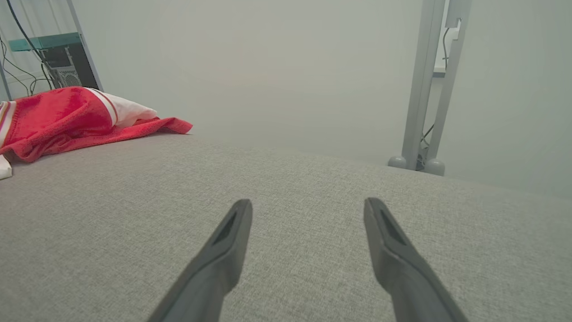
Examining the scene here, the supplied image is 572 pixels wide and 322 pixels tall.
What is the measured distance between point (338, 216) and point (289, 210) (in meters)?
0.039

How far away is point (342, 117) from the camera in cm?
60.3

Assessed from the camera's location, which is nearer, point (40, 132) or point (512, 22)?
point (40, 132)

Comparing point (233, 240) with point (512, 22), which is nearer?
point (233, 240)

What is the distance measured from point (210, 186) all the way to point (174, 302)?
203 mm

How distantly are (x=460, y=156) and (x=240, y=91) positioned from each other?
51.6 cm

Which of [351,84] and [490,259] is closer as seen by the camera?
[490,259]

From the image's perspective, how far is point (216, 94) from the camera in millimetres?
744

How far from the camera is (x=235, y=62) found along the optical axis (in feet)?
2.198

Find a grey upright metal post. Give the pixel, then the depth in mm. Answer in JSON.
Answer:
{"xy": [428, 69], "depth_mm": 490}

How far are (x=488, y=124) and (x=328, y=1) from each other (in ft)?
1.224

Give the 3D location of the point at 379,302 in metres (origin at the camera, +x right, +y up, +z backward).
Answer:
(0.049, -0.074, -0.142)

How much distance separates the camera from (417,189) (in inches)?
9.83

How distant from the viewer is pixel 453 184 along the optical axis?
0.262 metres

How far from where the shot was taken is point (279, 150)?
355 millimetres

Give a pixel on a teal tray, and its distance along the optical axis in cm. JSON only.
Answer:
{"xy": [37, 42], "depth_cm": 114.7}

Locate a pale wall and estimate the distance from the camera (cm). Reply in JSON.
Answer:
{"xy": [281, 42], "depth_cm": 59.6}

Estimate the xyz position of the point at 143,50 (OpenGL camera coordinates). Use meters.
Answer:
(-0.402, 0.310, -0.798)

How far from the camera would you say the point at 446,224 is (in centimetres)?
19.8

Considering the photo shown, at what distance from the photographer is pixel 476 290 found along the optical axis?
5.72 inches
